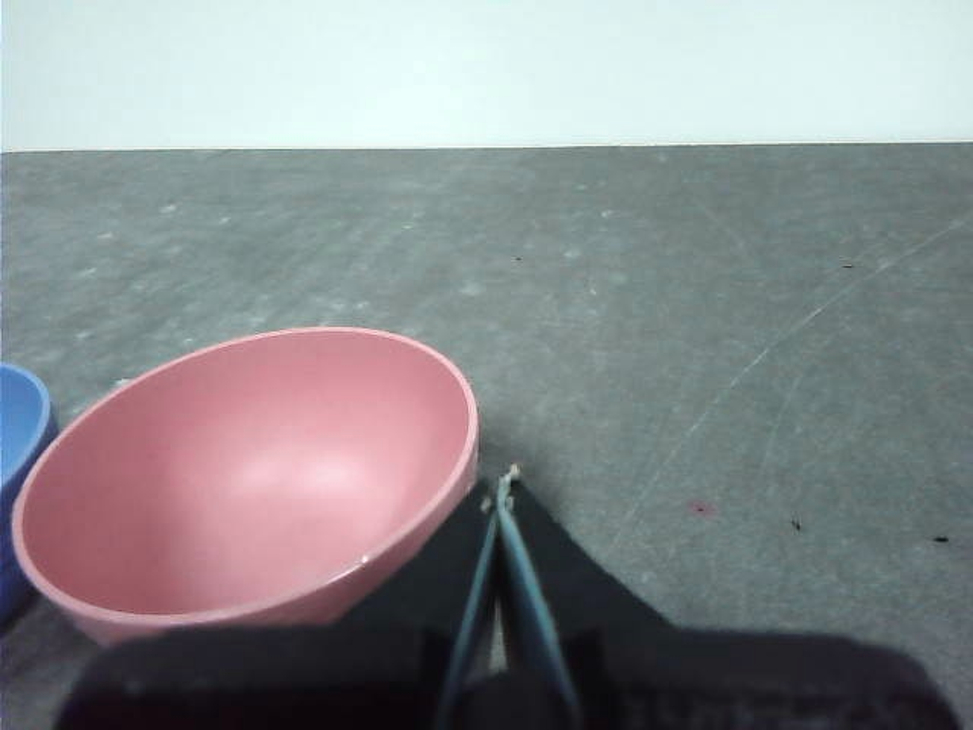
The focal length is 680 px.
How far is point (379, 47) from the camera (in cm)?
75.2
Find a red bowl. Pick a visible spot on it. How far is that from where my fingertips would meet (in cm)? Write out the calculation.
Where the fingertips would meet: at (498, 495), depth: about 13.4 cm
Red bowl: at (251, 473), depth: about 30.3 cm
Ahead = object depth - fingertip depth = 30.3 - 13.4 = 16.9 cm
Right of the fingertips: about -10.9 cm
Down from the fingertips: about 2.3 cm
Distance = sqrt(ahead^2 + right^2 + down^2) = sqrt(16.9^2 + (-10.9)^2 + 2.3^2) = 20.2 cm
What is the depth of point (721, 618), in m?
0.248
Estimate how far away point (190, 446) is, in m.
0.290
